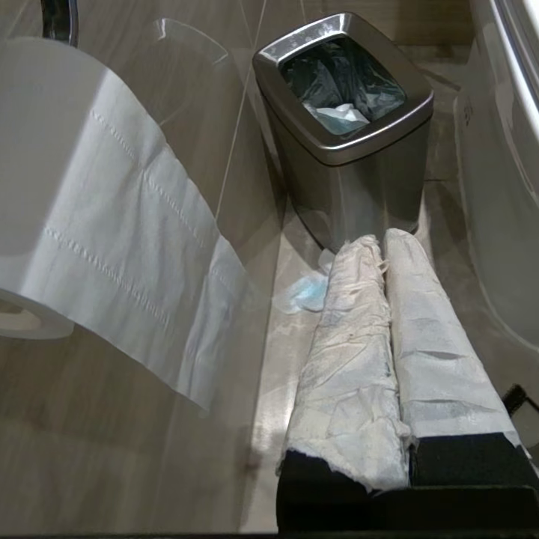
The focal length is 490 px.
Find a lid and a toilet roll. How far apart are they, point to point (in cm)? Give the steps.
Lid: at (334, 148), depth ~ 57.9 cm
Toilet roll: at (11, 221), depth ~ 16.6 cm
Difference across the image ~ 17.2 cm
Depth difference = 57.9 - 16.6 = 41.3 cm
Distance = sqrt(difference across the image**2 + depth difference**2) = sqrt(17.2**2 + 41.3**2) = 44.7 cm
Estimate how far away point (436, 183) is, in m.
0.878
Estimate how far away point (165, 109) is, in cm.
48.0
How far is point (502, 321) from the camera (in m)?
0.734
